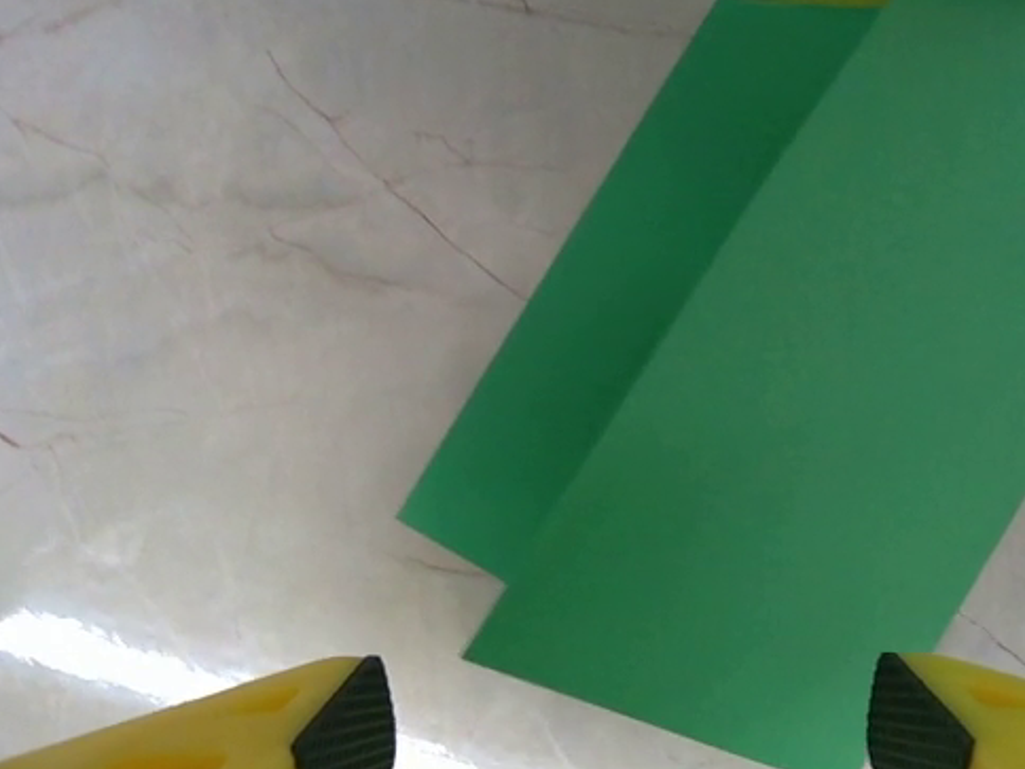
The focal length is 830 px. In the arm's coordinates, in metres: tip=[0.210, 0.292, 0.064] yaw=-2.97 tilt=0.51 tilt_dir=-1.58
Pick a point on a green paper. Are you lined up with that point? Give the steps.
Green paper: pixel (761, 62)
Spot straight below the gripper: (620, 665)
Gap right in the image: about 0.030 m
Gap up in the image: about 0.095 m
Image right, in the arm's axes = (cos(yaw), sin(yaw)) = (cos(-2.97), sin(-2.97)) = (-0.985, -0.171)
Image up, in the arm's axes = (-sin(yaw), cos(yaw)) = (0.171, -0.985)
Move = gap right * image right + gap up * image up = 0.030 * (-0.985, -0.171) + 0.095 * (0.171, -0.985) = (-0.013, -0.099) m
New position = tip + move = (0.210, 0.292) + (-0.013, -0.099) = (0.197, 0.193) m
Length of the move = sqrt((-0.013)^2 + (-0.099)^2) = 0.100 m
Lined up (within 0.02 m)? 0.100 >= 0.02, so no
